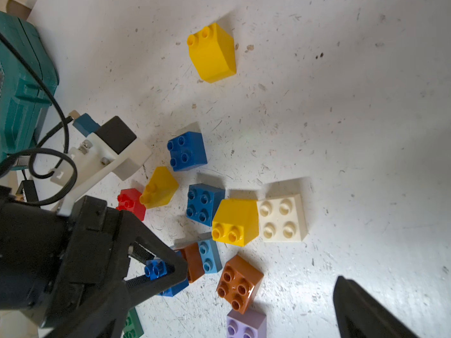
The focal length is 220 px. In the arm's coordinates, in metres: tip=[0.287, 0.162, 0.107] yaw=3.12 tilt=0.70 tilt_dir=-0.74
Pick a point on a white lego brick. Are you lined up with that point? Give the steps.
White lego brick: at (280, 211)
Spot straight below the gripper: (285, 242)
Offset right in the picture ≈ -0.003 m
Offset up in the picture ≈ 0.022 m
Picture right, in the arm's axes = (cos(yaw), sin(yaw)) = (cos(3.12), sin(3.12)) = (-1.000, 0.022)
Picture up, in the arm's axes = (-sin(yaw), cos(yaw)) = (-0.022, -1.000)
Move = offset right · picture right + offset up · picture up = -0.003 · (-1.000, 0.022) + 0.022 · (-0.022, -1.000) = (0.003, -0.022) m
New position = tip + move = (0.287, 0.162) + (0.003, -0.022) = (0.290, 0.140) m
Distance to move = √(0.003² + (-0.022)²) = 0.022 m
Lined up (within 0.02 m)? 0.022 ≥ 0.02, so no
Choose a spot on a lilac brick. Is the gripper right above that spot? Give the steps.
Lilac brick: at (246, 331)
Spot straight below the gripper: (285, 242)
Offset right in the picture ≈ -0.032 m
Offset up in the picture ≈ -0.079 m
Picture right, in the arm's axes = (cos(yaw), sin(yaw)) = (cos(3.12), sin(3.12)) = (-1.000, 0.022)
Picture up, in the arm's axes = (-sin(yaw), cos(yaw)) = (-0.022, -1.000)
Move = offset right · picture right + offset up · picture up = -0.032 · (-1.000, 0.022) + (-0.079) · (-0.022, -1.000) = (0.034, 0.078) m
New position = tip + move = (0.287, 0.162) + (0.034, 0.078) = (0.321, 0.240) m
Distance to move = √(0.034² + 0.078²) = 0.085 m
Lined up (within 0.02 m)? 0.085 ≥ 0.02, so no
